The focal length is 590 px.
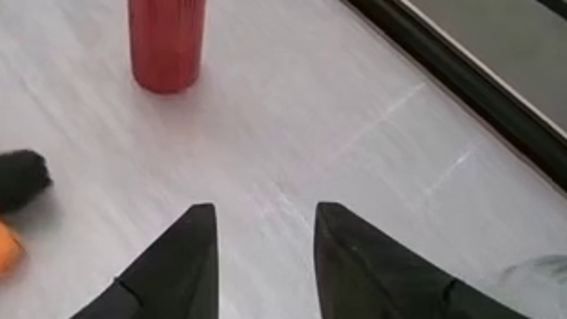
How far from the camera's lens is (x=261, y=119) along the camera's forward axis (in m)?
0.434

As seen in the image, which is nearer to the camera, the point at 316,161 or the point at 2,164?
the point at 2,164

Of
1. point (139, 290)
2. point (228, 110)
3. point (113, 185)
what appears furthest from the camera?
point (228, 110)

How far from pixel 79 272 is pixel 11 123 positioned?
0.124 meters

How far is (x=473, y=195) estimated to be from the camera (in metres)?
0.429

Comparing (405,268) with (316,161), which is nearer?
(405,268)

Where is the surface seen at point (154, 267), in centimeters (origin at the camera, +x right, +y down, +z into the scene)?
(-1.7, 1.4, 7.6)

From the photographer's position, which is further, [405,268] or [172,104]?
[172,104]

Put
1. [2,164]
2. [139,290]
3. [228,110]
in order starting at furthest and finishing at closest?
[228,110] → [2,164] → [139,290]

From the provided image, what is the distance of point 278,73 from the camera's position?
0.458 meters

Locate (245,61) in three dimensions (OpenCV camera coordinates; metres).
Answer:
(-0.031, -0.078, 0.460)

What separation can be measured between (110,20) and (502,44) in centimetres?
155.7

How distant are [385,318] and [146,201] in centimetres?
32.7

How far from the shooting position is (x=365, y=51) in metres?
0.485

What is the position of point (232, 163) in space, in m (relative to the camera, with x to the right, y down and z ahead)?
(-0.036, 0.002, 0.410)

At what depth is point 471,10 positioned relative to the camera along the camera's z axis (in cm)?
184.9

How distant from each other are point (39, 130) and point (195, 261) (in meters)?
0.359

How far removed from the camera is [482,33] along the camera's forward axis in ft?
5.919

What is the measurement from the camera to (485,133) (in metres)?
0.460

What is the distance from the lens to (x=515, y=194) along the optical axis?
0.436m

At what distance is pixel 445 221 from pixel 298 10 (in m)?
0.210

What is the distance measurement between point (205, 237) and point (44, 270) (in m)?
0.300

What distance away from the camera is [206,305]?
8.1 cm
